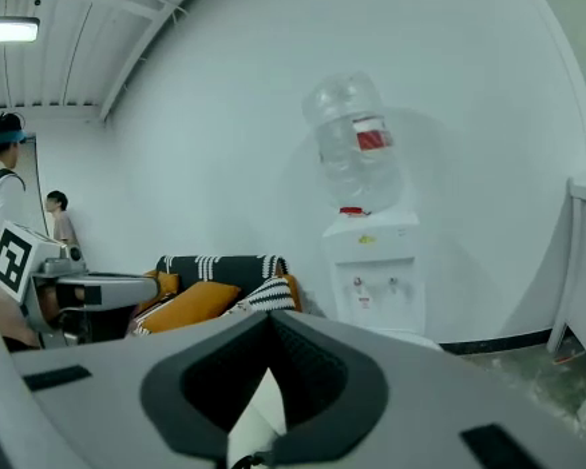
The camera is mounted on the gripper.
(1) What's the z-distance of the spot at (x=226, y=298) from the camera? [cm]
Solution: approximately 121.1 centimeters
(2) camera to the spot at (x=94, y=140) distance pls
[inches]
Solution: approximately 79.2 inches
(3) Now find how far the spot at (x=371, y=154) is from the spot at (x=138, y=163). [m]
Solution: approximately 2.475 meters
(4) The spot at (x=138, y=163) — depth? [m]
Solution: approximately 1.853 meters
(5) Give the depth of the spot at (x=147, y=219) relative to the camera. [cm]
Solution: approximately 201.9 centimeters
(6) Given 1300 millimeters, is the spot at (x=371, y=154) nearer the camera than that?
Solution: yep
